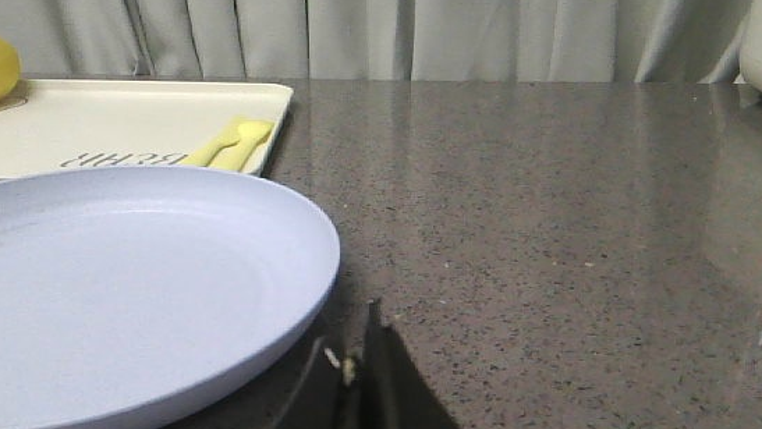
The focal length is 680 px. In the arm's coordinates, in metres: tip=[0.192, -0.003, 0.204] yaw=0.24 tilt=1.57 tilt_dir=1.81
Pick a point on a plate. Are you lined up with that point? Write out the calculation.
Plate: at (89, 304)
Where the gripper would land if lowered straight down: below the picture
Error right in the picture: about -0.125 m
Error up in the picture: about 0.176 m
Picture right, in the arm's axes = (cos(yaw), sin(yaw)) = (cos(0.24), sin(0.24)) = (0.971, 0.238)
Picture up, in the arm's axes = (-sin(yaw), cos(yaw)) = (-0.238, 0.971)
Move = error right * picture right + error up * picture up = -0.125 * (0.971, 0.238) + 0.176 * (-0.238, 0.971) = (-0.163, 0.141) m
Target = tip + move = (0.192, -0.003) + (-0.163, 0.141) = (0.029, 0.138) m
Length of the move = sqrt((-0.163)^2 + 0.141^2) = 0.216 m
Lined up (within 0.02 m)? 0.216 >= 0.02, so no
